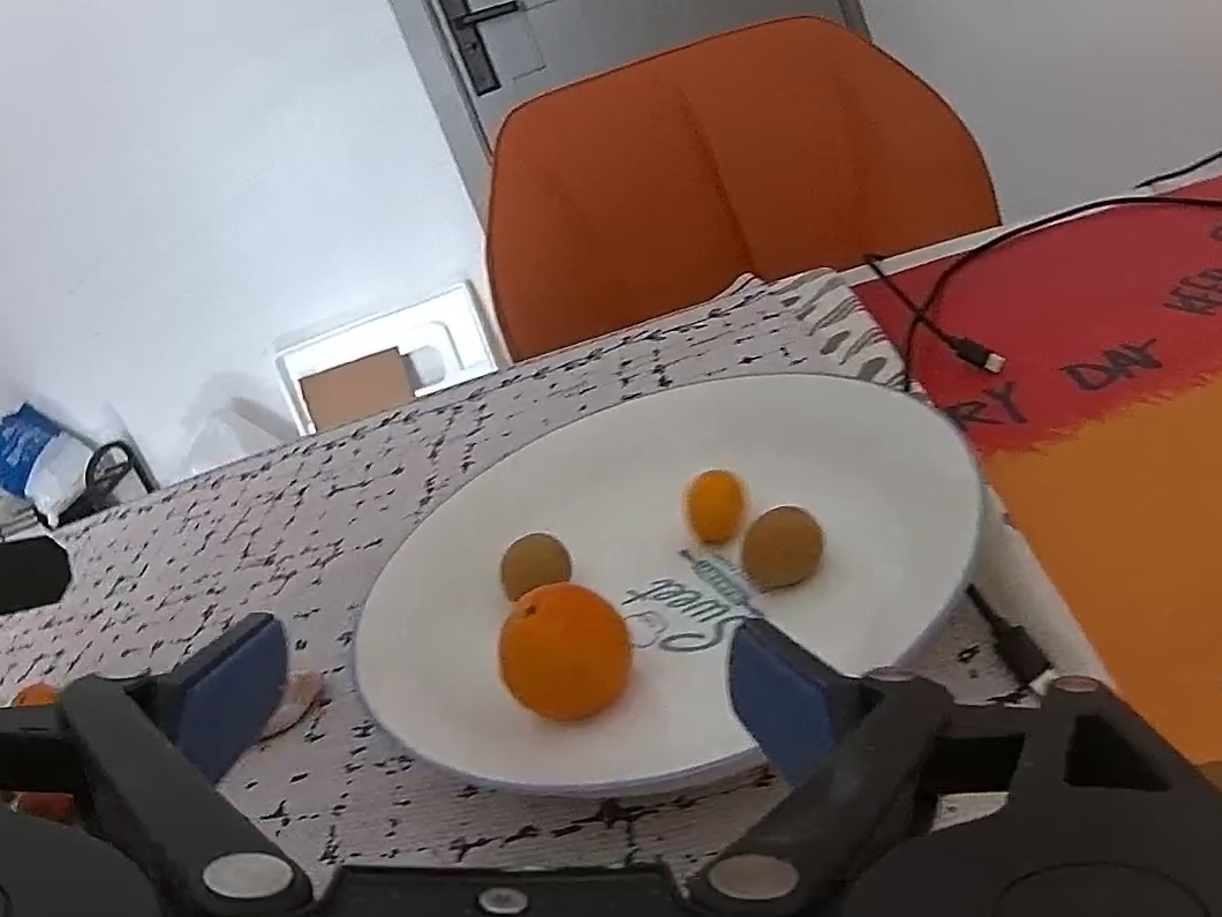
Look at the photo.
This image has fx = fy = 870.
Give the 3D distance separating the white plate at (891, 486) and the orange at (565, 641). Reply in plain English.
The distance of the white plate at (891, 486) from the orange at (565, 641) is about 11.7 centimetres.
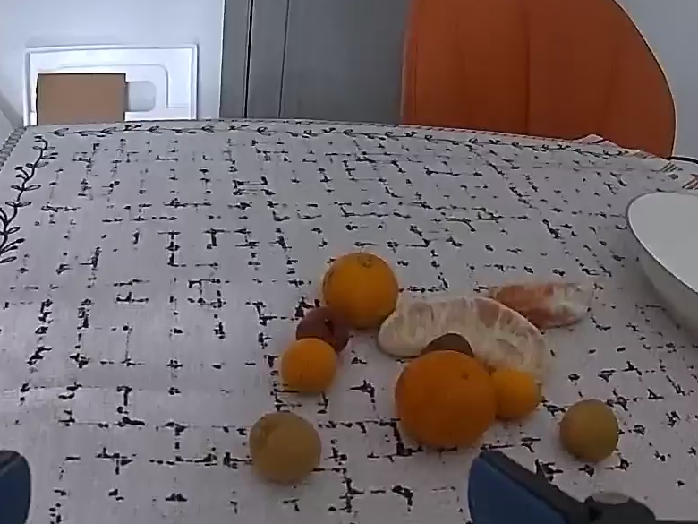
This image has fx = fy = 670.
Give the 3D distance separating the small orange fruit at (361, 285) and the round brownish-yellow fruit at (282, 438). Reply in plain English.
The distance of the small orange fruit at (361, 285) from the round brownish-yellow fruit at (282, 438) is about 10.5 centimetres.
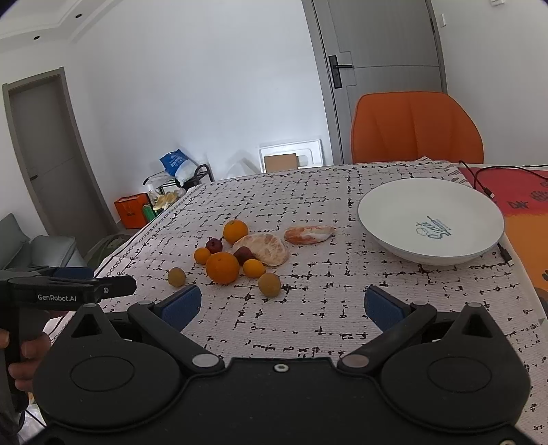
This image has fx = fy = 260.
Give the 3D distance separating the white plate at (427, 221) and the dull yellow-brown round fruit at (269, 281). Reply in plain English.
The distance of the white plate at (427, 221) from the dull yellow-brown round fruit at (269, 281) is about 23.2 centimetres.
